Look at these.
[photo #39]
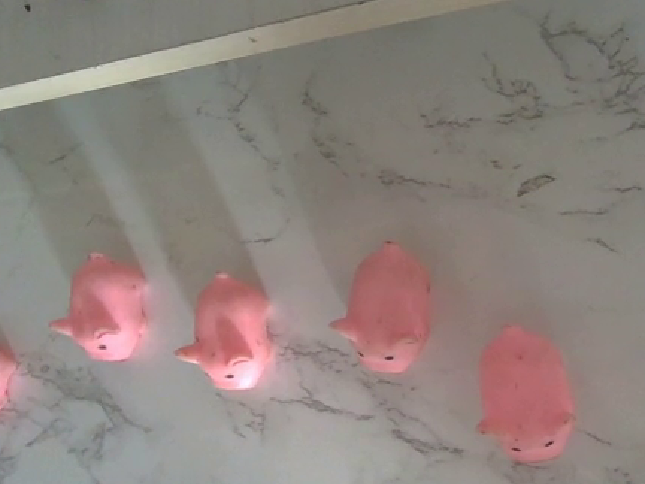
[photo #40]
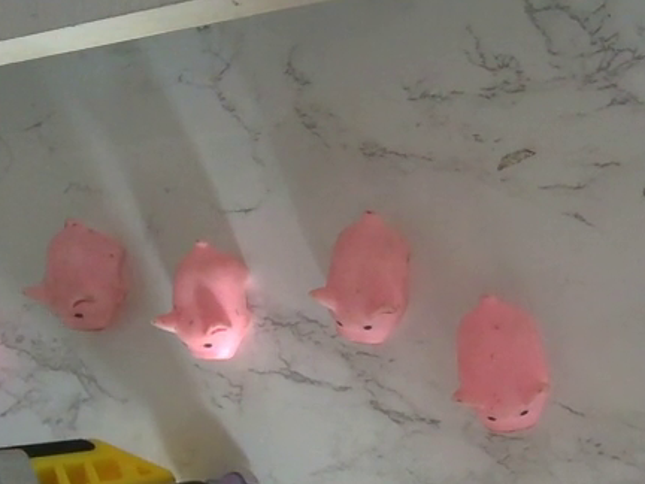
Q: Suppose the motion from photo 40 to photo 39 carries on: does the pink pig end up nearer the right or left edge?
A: right
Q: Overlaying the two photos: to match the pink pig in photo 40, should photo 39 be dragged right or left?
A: left
